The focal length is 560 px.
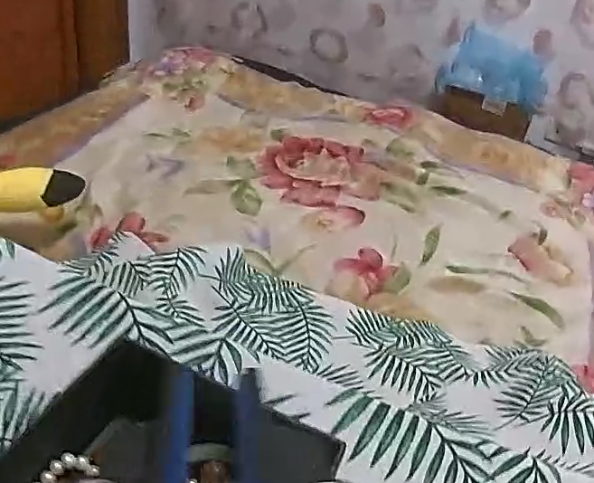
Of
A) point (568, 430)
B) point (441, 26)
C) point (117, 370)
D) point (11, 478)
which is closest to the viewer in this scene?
point (11, 478)

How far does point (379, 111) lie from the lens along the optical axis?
1.339 metres

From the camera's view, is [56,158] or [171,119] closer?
[56,158]

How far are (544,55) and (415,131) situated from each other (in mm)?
861

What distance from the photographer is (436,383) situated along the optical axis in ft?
2.177

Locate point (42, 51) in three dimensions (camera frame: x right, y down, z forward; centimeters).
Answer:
(-58.9, -45.7, 116.3)

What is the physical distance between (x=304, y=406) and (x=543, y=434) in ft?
0.983

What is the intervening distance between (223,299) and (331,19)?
155.7cm

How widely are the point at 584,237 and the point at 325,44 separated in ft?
4.323

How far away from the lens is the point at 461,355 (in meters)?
0.727

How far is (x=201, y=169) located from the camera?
106.2cm

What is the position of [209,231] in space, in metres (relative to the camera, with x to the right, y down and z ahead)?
(-0.143, -0.017, 0.905)

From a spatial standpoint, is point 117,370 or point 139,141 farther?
point 139,141

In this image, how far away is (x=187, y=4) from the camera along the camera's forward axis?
212.3cm

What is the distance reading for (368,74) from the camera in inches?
80.04

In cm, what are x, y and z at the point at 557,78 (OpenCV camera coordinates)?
(93.4, -56.6, 175.8)

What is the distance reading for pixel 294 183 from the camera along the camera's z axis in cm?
106.3

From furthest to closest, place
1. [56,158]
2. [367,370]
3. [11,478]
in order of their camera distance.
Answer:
1. [56,158]
2. [367,370]
3. [11,478]

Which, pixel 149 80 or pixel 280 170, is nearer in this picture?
pixel 280 170

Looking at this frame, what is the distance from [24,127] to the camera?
1006 millimetres

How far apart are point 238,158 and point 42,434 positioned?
0.922 metres

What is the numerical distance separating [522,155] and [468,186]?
23.6cm

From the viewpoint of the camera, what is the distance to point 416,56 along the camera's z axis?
1929 mm
